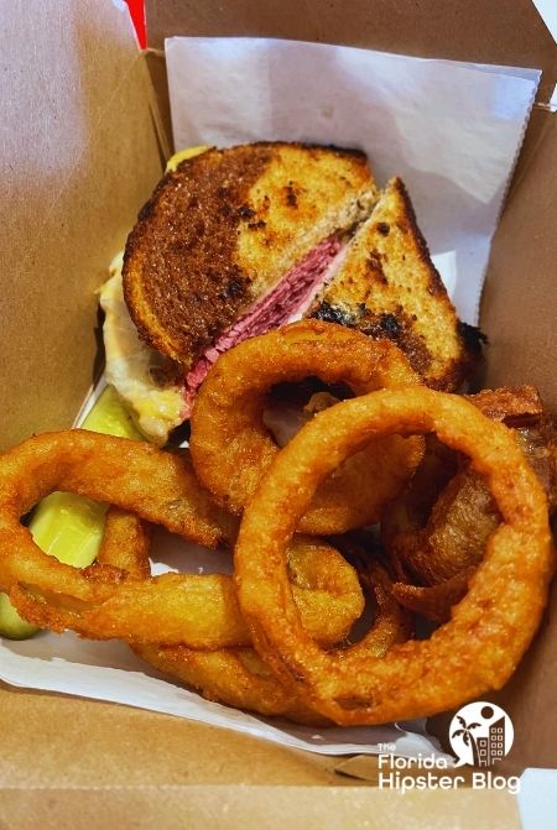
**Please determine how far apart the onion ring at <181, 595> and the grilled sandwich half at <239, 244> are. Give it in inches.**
4.4

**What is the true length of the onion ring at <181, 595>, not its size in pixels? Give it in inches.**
3.4

